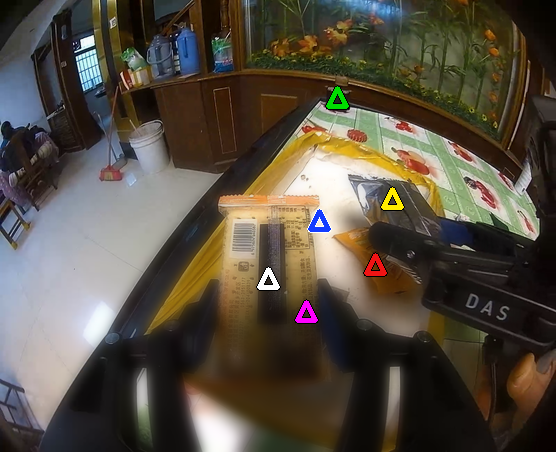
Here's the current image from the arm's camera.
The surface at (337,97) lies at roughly 427 millimetres from the camera.
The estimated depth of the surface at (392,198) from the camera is 132 millimetres.
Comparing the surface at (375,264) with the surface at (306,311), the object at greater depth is the surface at (375,264).
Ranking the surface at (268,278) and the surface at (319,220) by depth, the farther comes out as the surface at (319,220).
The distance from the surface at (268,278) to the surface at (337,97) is 496 millimetres.
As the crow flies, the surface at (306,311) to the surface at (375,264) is 91 millimetres.
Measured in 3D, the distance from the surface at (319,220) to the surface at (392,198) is 91 millimetres.
